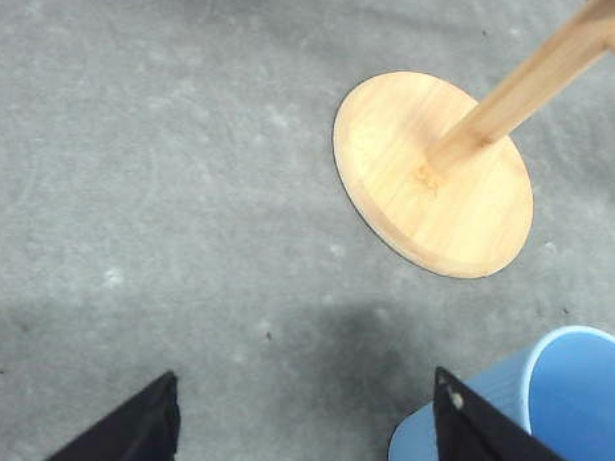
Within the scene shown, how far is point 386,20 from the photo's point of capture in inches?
18.16

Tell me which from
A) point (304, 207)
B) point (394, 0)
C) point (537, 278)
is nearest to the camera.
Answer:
point (304, 207)

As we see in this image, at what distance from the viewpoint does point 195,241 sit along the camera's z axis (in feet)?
1.009

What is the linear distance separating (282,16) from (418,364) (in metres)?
0.246

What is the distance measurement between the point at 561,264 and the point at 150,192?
288mm

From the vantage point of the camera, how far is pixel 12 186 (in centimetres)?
27.9

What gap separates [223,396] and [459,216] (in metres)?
0.191

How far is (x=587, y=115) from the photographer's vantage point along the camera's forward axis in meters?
0.525

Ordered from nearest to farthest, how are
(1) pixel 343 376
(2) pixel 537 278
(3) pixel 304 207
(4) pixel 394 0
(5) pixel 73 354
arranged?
(5) pixel 73 354 < (1) pixel 343 376 < (3) pixel 304 207 < (2) pixel 537 278 < (4) pixel 394 0

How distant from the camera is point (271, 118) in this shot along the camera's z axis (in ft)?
1.204

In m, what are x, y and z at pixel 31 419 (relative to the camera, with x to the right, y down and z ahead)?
(-0.110, 0.076, 0.240)

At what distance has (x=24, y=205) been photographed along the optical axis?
10.93 inches

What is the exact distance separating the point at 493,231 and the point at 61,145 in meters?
0.263

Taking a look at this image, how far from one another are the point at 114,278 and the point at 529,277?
270 mm

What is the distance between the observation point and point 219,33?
37.9 centimetres

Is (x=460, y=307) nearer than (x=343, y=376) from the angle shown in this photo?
No

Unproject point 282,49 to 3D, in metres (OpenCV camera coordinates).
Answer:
(-0.016, -0.118, 0.397)

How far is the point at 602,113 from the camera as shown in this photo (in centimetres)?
53.7

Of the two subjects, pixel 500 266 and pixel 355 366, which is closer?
pixel 355 366

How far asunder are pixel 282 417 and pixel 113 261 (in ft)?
0.359

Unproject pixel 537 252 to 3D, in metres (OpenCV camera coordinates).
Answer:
(0.160, 0.015, 0.420)

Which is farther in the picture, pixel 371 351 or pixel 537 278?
pixel 537 278

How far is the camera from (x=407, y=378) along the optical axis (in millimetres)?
327
